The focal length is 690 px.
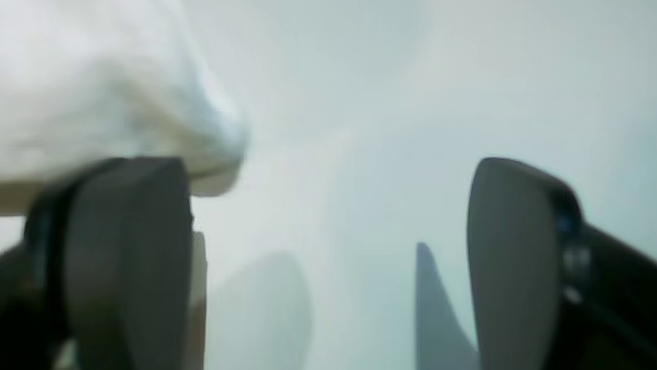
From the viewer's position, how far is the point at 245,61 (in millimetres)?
161

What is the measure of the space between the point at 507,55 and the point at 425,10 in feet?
0.078

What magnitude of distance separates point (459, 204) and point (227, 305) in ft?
0.196

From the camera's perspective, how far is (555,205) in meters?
0.082

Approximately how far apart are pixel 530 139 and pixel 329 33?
56mm

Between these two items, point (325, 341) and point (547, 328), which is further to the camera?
point (325, 341)

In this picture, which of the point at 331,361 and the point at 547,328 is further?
the point at 331,361

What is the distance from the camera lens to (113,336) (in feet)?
0.261

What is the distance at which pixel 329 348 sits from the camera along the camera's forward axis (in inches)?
6.04

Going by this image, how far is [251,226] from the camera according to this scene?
0.155 metres

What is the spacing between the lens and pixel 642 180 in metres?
0.176

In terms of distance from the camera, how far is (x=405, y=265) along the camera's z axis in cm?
16.0

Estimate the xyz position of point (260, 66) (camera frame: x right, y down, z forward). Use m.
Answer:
(-0.015, -0.027, 0.162)

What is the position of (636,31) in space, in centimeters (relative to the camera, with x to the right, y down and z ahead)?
(8.3, -4.1, 18.3)

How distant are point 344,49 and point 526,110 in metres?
0.049

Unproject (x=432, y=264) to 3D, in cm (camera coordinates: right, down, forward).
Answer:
(2.5, 1.9, 16.1)

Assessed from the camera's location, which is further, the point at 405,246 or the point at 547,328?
the point at 405,246

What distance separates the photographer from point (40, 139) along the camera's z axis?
138 millimetres

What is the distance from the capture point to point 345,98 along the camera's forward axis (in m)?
0.164

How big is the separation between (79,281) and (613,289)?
60 millimetres
